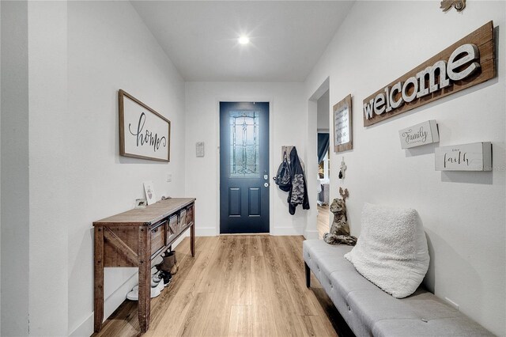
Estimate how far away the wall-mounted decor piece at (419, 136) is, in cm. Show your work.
Opposite edges: (399, 138), (438, 130)
True size ≈ 23.0 cm
Apparent size = √((438 − 399)² + (138 − 130)²) = 40 px
Focal length ≈ 210 px
Depth = focal length × true size / apparent size = 210 × 23.0 / 40 = 120.8 cm
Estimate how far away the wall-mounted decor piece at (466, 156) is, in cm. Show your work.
Opposite edges: (434, 156), (492, 156)
True size ≈ 26.4 cm
Apparent size = 492 − 434 = 58 px
Depth = focal length × true size / apparent size = 210 × 26.4 / 58 = 95.6 cm
